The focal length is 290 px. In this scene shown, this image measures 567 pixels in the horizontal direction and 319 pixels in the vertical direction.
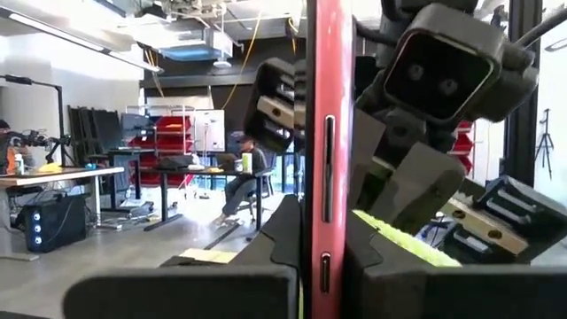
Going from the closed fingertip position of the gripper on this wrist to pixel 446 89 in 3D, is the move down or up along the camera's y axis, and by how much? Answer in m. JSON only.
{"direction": "up", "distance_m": 0.055}

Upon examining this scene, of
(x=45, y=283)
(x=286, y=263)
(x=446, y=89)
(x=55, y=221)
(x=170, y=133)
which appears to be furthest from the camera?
(x=170, y=133)

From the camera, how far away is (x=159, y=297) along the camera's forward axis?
0.113 feet

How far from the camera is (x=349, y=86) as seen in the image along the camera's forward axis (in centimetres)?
6.7

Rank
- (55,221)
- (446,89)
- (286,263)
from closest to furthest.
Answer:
(286,263) → (446,89) → (55,221)

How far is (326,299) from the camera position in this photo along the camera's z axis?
0.220ft

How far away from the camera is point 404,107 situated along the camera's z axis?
0.150 meters

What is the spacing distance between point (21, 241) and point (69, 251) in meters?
0.594

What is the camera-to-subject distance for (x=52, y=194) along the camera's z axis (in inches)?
127.23

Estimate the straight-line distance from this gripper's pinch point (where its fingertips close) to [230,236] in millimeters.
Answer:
3373

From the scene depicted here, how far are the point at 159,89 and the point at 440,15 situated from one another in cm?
543.5

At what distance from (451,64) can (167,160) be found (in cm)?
388.6

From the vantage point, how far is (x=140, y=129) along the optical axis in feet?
14.728

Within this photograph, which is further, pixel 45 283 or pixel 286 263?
pixel 45 283

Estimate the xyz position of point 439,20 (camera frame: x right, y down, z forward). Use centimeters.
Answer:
(7.1, -6.5, 13.1)

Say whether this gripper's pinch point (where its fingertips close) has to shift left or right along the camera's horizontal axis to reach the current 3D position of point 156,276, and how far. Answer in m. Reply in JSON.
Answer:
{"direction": "left", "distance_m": 0.025}

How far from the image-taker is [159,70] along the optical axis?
491.4 centimetres

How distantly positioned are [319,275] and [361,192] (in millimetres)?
92

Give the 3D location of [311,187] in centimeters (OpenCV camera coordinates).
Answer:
(0.6, 0.6, 6.7)

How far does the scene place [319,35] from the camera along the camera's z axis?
0.210 feet

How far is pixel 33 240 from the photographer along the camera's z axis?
299.1 cm

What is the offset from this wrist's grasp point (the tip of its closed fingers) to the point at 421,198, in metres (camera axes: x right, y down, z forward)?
(0.061, 0.000, 0.040)

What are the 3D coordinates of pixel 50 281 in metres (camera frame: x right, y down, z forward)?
(-1.983, 1.003, 2.391)

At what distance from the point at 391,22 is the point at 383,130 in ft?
0.178

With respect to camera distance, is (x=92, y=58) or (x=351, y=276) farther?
(x=92, y=58)

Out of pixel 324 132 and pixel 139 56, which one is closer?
pixel 324 132

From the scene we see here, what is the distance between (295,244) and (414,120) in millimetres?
111
